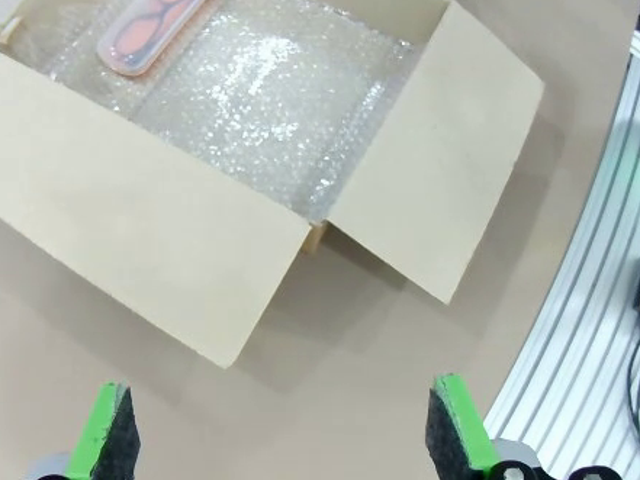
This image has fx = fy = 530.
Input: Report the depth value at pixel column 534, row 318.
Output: About 48.3 centimetres
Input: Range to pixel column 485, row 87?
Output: About 43.8 centimetres
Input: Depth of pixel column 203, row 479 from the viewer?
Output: About 42.7 centimetres
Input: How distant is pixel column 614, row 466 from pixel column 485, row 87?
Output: About 52.7 centimetres
